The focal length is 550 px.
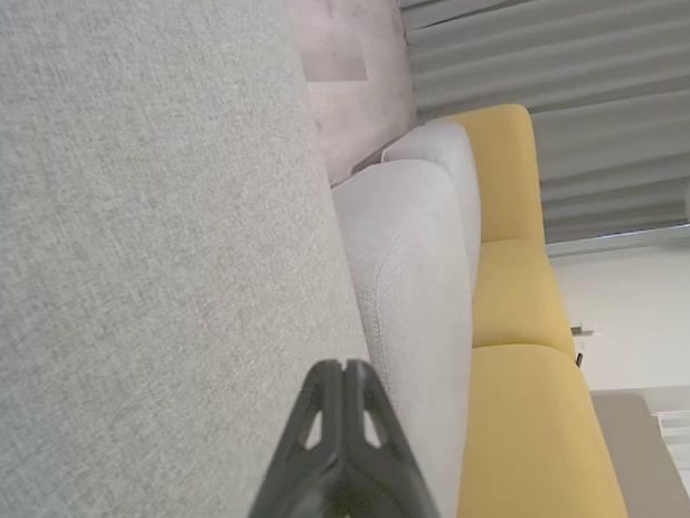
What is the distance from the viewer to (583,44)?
129.58 inches

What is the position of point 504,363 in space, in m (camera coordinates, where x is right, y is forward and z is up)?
(0.471, 1.591, -0.307)

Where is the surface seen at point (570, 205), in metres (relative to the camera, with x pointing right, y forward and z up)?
(1.430, 3.547, 0.335)

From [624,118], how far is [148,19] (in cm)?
365.5

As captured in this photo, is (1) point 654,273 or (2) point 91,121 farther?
(1) point 654,273

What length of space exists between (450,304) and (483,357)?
0.677m

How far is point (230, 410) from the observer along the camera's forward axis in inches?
7.81

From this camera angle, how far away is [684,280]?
8.752 ft

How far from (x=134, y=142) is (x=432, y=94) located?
3.555 meters

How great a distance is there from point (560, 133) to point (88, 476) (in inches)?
144.73

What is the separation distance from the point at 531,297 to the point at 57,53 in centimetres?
201.1

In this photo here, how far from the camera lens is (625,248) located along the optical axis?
127.84 inches

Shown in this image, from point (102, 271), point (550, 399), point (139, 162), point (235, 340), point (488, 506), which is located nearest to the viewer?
point (102, 271)

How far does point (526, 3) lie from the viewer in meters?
3.300

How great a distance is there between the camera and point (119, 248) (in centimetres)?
16.0

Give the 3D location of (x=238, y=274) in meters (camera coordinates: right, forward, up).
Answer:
(-0.043, 0.222, -0.007)

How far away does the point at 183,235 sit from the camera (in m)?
0.192

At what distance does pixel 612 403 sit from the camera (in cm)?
181.6

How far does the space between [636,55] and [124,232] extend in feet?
12.155

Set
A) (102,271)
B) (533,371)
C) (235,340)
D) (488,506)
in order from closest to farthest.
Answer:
(102,271) → (235,340) → (488,506) → (533,371)

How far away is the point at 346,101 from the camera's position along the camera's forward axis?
1.913 metres

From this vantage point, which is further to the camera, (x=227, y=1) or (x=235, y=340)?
(x=227, y=1)

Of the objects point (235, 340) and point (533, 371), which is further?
point (533, 371)
